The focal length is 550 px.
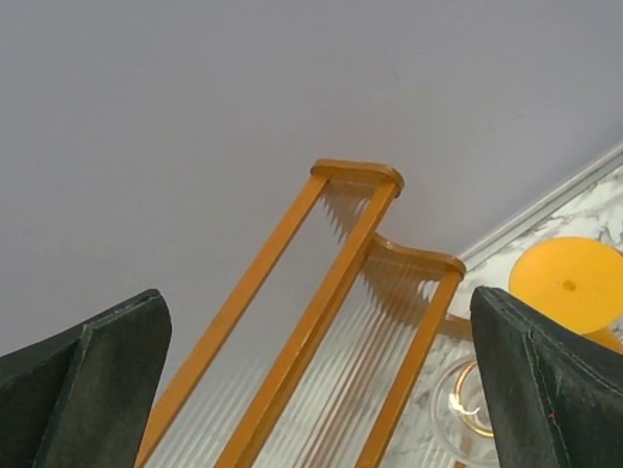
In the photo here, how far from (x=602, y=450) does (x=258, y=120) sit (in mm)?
535

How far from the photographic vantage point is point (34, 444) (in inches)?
3.42

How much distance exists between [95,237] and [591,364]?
1.817ft

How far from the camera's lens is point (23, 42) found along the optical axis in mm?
452

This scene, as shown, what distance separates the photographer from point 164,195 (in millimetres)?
581

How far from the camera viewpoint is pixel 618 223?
2.483 feet

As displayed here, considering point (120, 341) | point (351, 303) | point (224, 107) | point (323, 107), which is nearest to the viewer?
point (120, 341)

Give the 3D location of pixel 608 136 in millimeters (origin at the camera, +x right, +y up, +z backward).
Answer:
(467, 154, -837)

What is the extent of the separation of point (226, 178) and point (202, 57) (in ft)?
0.436

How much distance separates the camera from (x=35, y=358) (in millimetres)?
96

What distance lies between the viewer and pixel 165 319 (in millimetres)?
149

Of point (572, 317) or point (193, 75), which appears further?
point (193, 75)

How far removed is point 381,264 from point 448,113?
0.207 meters

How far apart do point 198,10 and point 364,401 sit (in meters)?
0.510

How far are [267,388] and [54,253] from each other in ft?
0.883

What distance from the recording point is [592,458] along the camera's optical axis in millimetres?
77

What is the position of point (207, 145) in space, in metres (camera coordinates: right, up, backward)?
(-0.105, 0.090, -0.571)

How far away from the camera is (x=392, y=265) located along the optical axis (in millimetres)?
673

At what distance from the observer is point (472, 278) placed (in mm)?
793

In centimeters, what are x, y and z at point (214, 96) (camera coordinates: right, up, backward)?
(-9.4, 13.4, -54.6)

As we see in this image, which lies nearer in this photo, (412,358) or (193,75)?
(193,75)

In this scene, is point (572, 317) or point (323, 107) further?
point (323, 107)

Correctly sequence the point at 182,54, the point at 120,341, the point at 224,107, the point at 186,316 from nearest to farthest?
the point at 120,341, the point at 182,54, the point at 224,107, the point at 186,316
